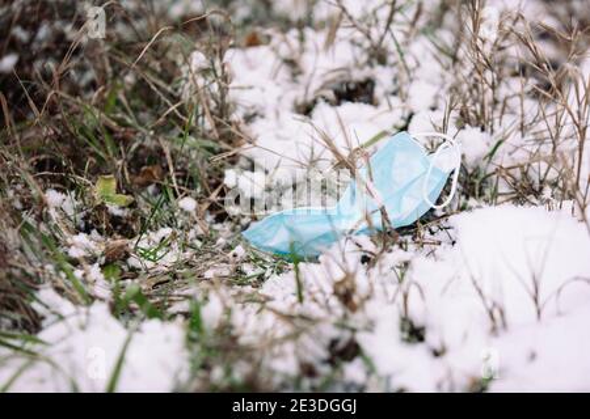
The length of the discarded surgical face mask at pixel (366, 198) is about 172mm.
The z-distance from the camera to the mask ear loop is 769mm.
